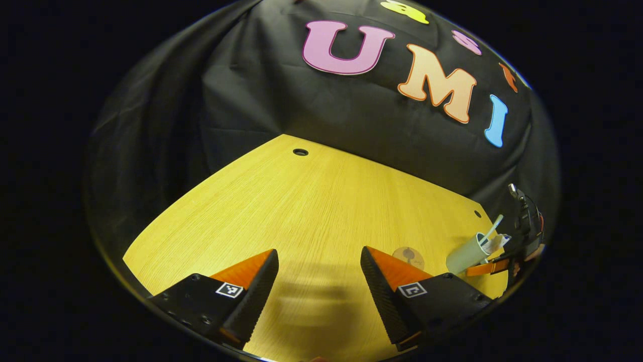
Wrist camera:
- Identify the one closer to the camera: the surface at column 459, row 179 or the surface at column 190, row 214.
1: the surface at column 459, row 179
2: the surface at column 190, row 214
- 2
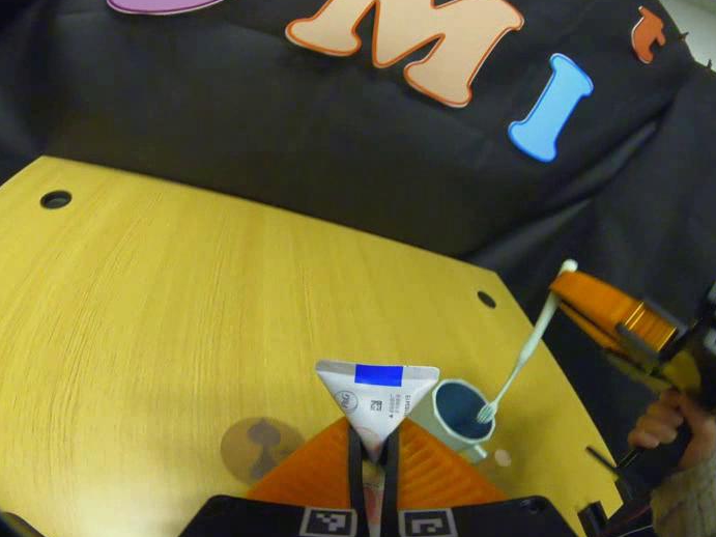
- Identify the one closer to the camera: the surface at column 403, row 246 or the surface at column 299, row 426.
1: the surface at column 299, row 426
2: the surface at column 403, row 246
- 1
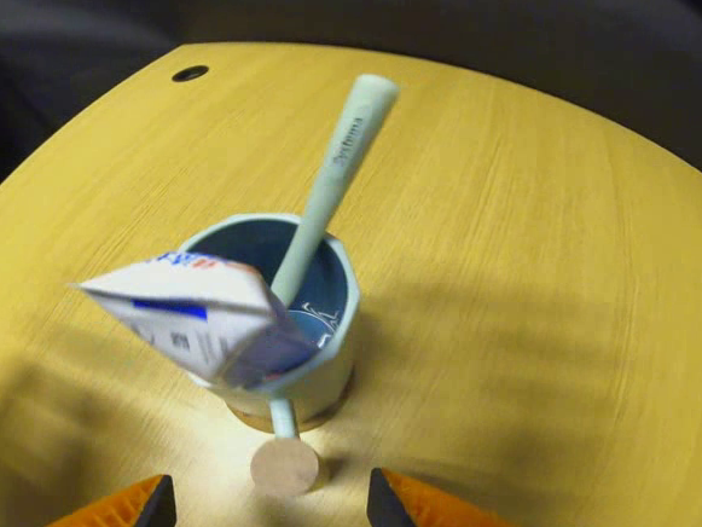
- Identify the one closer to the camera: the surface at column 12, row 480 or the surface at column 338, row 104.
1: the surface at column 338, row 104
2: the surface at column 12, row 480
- 2
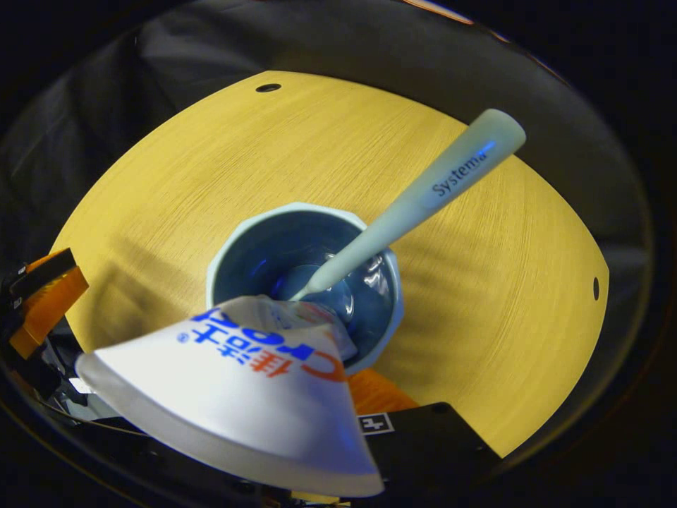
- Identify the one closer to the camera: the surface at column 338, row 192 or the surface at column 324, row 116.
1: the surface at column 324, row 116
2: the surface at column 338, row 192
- 2
